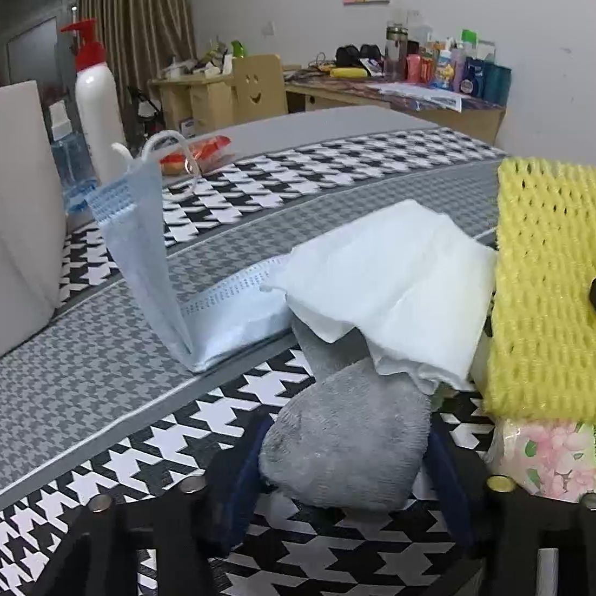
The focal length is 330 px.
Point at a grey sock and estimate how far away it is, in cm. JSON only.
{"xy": [348, 443], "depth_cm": 9.3}
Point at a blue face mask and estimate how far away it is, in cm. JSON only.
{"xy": [227, 316], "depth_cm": 15.0}
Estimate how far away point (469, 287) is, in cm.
14.8
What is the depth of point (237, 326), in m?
0.146
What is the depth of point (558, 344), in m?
0.104
